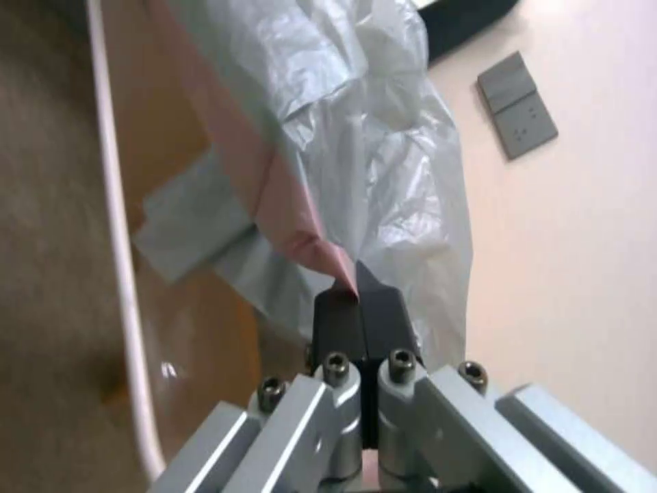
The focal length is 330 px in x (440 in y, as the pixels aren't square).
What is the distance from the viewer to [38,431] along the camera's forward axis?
0.45 metres

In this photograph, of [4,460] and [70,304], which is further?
[70,304]

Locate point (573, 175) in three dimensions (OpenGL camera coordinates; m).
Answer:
(0.434, 0.097, -0.585)

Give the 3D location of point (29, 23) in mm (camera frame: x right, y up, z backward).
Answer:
(-534, 300, -583)

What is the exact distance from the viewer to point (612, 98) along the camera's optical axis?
1.914 ft

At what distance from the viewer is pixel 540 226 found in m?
0.59

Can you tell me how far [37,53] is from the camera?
0.58 m

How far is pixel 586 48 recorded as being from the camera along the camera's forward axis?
628mm

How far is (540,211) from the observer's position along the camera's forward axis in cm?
59.8

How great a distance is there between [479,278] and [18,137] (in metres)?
0.80

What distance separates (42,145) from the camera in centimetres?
54.9

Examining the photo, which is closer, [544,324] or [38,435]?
[38,435]

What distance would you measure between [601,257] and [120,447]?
32.14 inches

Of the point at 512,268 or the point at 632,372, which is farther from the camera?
the point at 512,268

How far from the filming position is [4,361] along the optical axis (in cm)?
44.0

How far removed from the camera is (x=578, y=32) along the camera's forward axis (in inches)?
25.33

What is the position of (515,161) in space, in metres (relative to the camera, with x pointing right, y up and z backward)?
(0.363, 0.127, -0.645)

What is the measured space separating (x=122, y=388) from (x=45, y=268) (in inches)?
7.33

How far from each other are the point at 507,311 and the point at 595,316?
0.410 feet

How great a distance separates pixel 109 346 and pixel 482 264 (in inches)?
26.60

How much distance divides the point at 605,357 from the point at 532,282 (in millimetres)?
128
